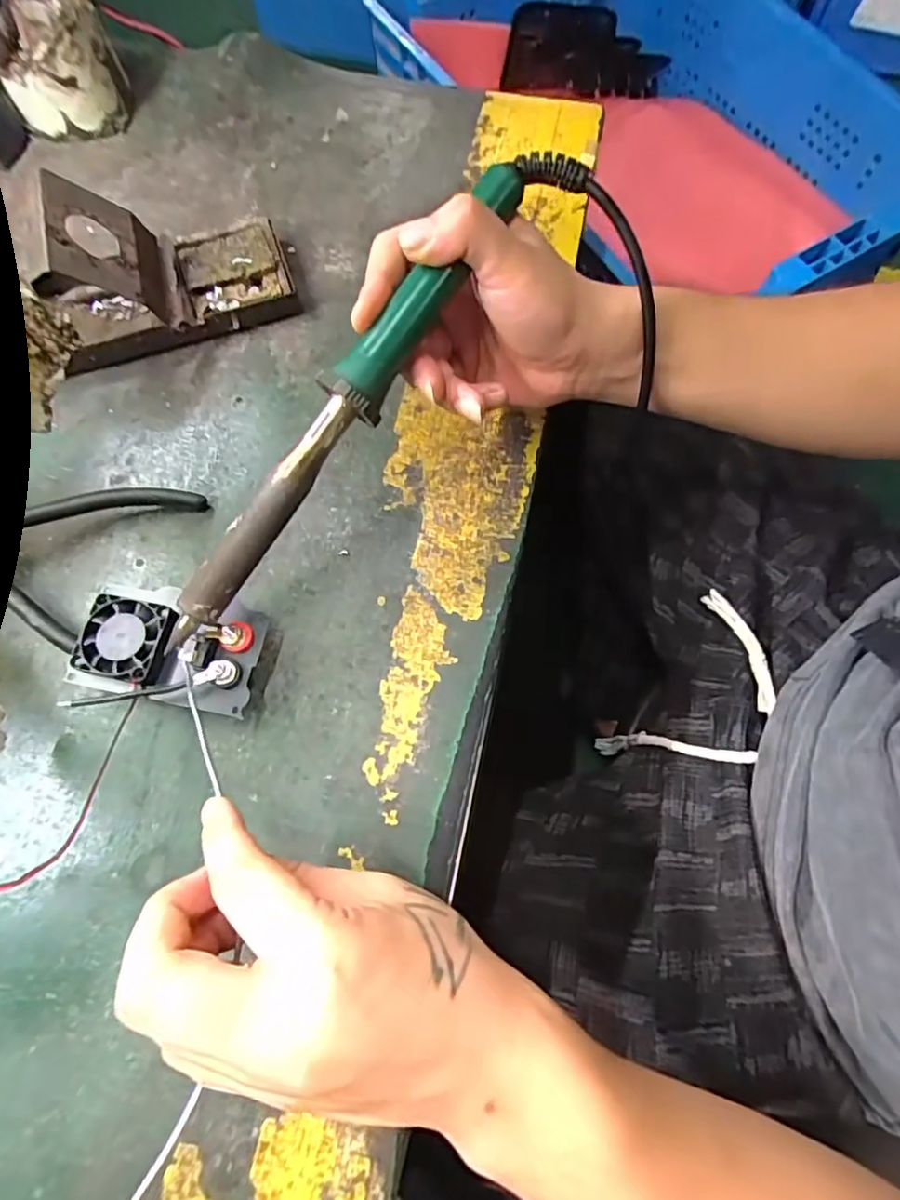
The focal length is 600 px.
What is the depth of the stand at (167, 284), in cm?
36.7
